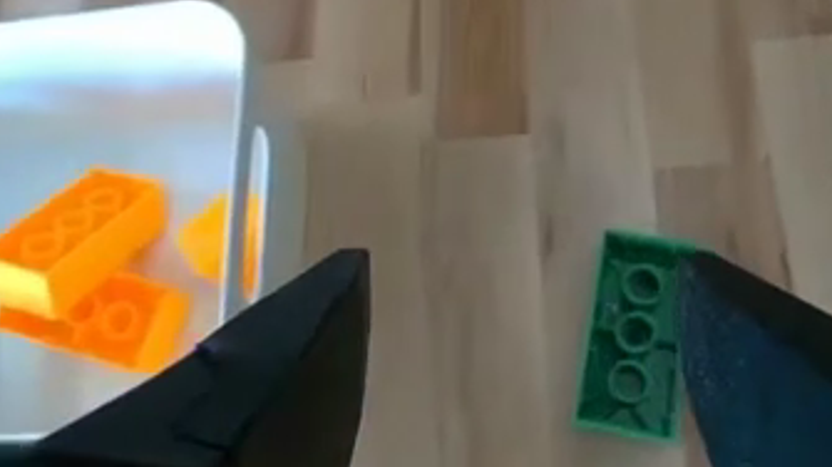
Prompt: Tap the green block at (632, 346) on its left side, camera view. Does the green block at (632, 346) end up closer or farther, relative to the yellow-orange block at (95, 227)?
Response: farther

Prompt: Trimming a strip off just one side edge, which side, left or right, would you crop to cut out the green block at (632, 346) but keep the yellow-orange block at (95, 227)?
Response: right

